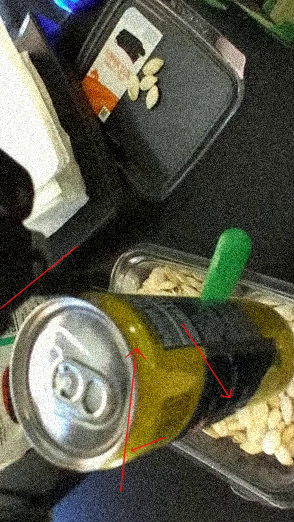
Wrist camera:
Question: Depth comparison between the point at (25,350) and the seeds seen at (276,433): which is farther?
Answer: the seeds seen at (276,433)

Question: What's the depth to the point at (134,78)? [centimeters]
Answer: 42.6 centimeters

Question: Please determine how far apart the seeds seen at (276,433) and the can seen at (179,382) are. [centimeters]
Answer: 20.6 centimeters

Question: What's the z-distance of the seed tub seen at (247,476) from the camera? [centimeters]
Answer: 30.3 centimeters

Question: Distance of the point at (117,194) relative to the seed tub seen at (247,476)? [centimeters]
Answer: 23.8 centimeters

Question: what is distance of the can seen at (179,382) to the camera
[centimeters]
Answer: 13.8 centimeters

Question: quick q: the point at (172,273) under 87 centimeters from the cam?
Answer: yes

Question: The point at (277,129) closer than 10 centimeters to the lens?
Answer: no

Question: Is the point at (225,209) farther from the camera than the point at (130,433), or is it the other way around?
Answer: the point at (225,209)

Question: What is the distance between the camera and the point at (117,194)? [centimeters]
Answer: 39.7 centimeters

